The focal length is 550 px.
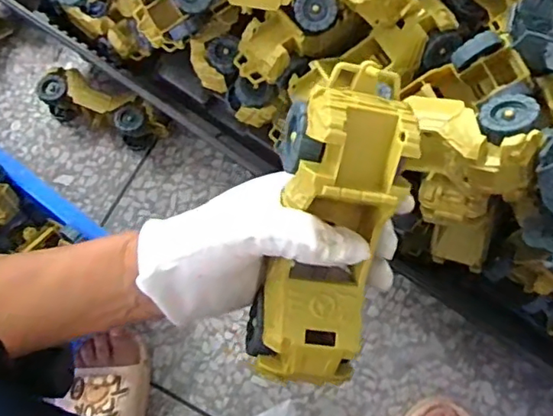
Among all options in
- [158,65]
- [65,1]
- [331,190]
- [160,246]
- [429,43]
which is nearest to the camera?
[331,190]

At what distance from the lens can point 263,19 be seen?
0.521m

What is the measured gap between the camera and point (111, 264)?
0.295 m

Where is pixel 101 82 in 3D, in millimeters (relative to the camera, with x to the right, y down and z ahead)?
(-252, -181, 794)

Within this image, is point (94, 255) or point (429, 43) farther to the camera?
point (429, 43)

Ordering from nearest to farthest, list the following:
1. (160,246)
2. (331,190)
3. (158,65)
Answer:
(331,190) < (160,246) < (158,65)

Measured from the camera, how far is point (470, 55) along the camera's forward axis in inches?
17.05

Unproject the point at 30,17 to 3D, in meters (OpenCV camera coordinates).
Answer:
(-0.289, -0.224, 0.646)

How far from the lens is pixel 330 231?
0.894 feet

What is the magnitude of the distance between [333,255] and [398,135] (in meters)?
0.065

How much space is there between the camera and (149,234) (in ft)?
0.954

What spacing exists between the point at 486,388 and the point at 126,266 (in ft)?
1.741

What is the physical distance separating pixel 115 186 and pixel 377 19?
1.387ft

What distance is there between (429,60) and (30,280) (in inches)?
15.05

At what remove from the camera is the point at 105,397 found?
60.3 centimetres

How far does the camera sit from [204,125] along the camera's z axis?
2.094 feet

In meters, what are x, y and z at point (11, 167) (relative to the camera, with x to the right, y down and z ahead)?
(-0.297, -0.045, 0.615)

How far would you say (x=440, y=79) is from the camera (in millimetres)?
459

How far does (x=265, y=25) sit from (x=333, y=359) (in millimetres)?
335

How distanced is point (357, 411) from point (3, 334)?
47.6 cm

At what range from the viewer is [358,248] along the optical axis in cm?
27.8

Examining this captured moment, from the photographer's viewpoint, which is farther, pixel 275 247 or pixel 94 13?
pixel 94 13

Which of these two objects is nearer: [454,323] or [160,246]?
[160,246]
